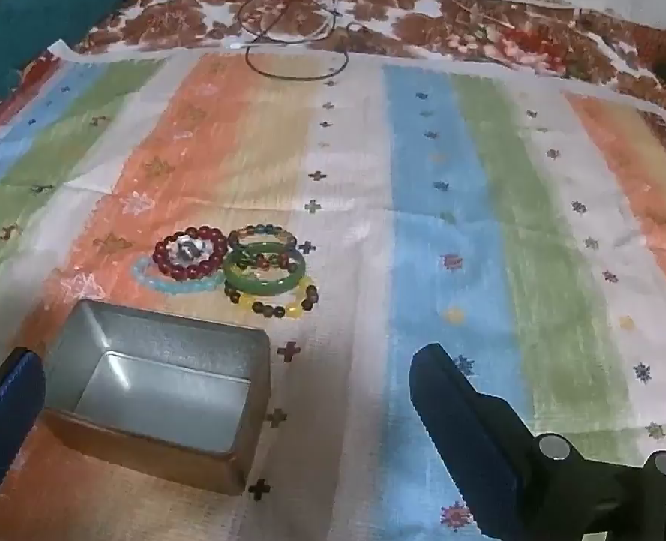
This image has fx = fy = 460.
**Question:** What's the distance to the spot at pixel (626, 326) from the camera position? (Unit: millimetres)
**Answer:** 387

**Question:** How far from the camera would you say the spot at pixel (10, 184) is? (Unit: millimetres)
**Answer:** 474

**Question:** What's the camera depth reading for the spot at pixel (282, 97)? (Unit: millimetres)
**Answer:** 633

